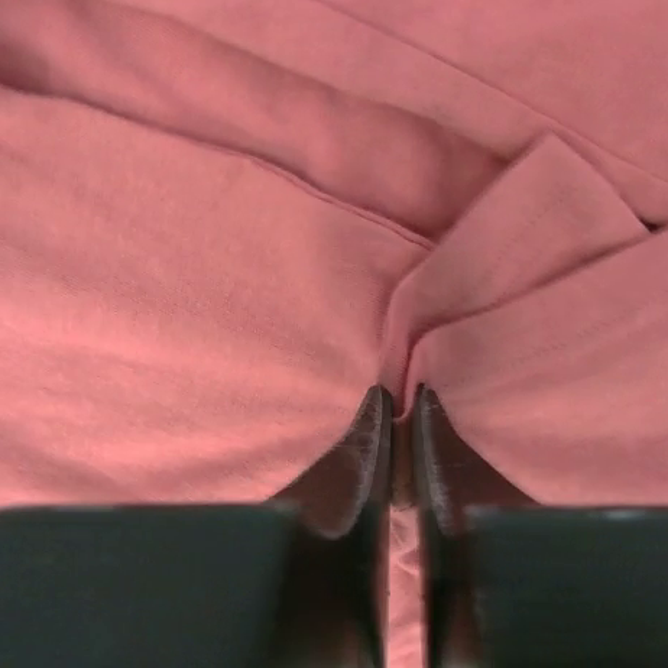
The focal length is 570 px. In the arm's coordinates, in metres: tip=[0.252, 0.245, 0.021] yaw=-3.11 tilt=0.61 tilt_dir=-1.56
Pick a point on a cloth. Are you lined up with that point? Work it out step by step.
Cloth: at (573, 201)
Spot straight below the gripper: (403, 396)
Error right in the picture ≈ 0.042 m
Error up in the picture ≈ 0.052 m
Picture right, in the arm's axes = (cos(yaw), sin(yaw)) = (cos(-3.11), sin(-3.11)) = (-1.000, -0.032)
Picture up, in the arm's axes = (-sin(yaw), cos(yaw)) = (0.032, -1.000)
Move = error right · picture right + error up · picture up = 0.042 · (-1.000, -0.032) + 0.052 · (0.032, -1.000) = (-0.040, -0.053) m
New position = tip + move = (0.252, 0.245) + (-0.040, -0.053) = (0.212, 0.192) m
Length of the move = √((-0.040)² + (-0.053)²) = 0.066 m
Lined up (within 0.02 m)? 0.066 ≥ 0.02, so no
